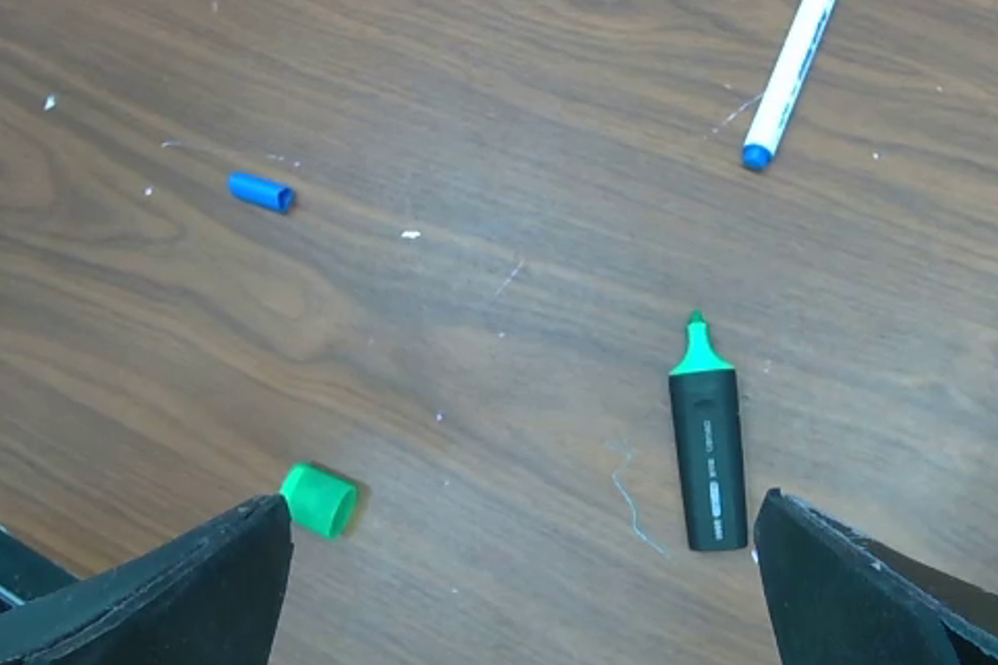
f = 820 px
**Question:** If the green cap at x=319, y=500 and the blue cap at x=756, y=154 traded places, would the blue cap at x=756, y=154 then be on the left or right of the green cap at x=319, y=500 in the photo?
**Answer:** left

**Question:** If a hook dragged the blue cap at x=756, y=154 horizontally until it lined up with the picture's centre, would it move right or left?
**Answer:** left

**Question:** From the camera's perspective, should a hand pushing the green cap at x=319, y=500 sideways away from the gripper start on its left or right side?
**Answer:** right

